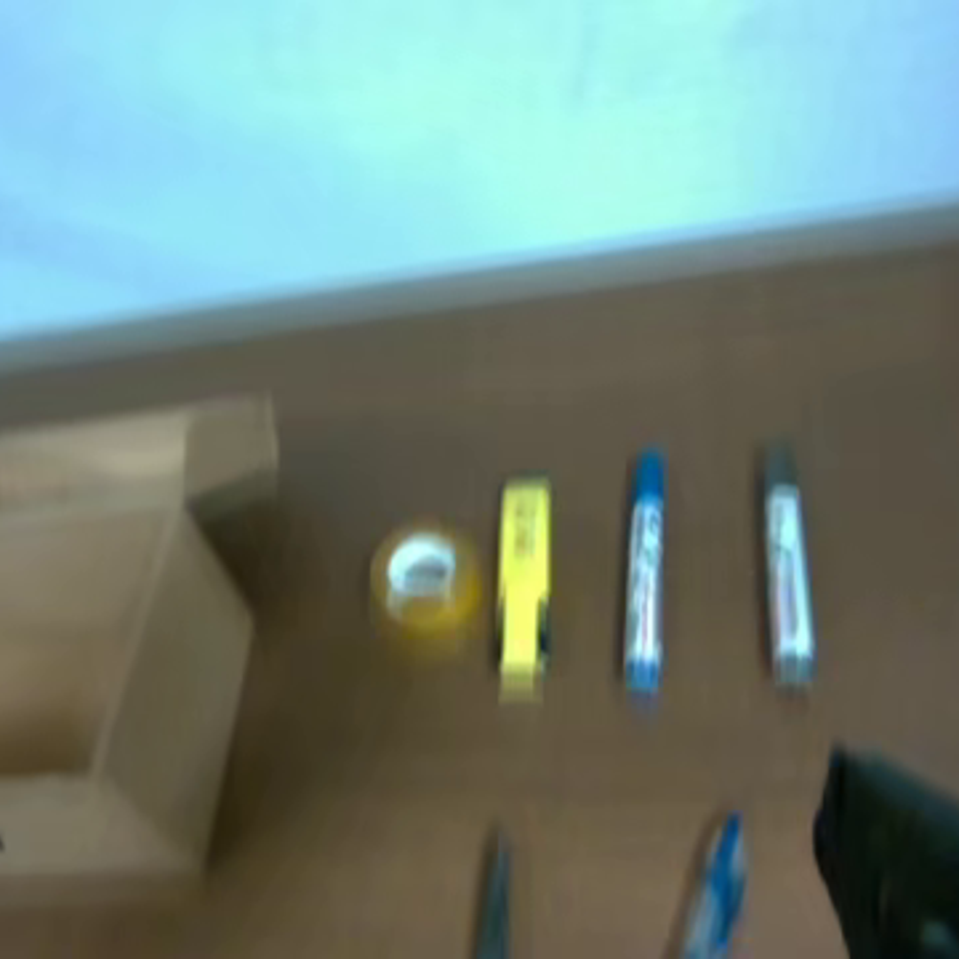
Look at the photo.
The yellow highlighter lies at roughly 0.44m from the camera.
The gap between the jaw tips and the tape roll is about 0.36m.
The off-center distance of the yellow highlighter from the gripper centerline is 0.06m right.
